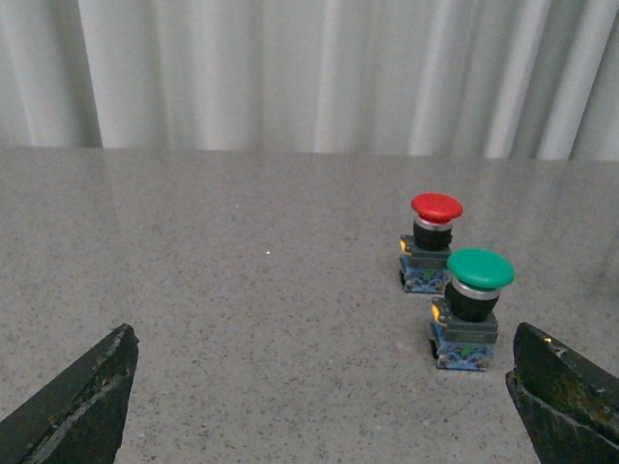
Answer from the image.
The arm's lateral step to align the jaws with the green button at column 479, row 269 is eleven centimetres right.
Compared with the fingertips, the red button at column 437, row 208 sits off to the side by eleven centimetres right.
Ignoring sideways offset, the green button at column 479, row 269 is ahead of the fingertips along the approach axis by fourteen centimetres.
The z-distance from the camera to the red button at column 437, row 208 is thirty-three centimetres.
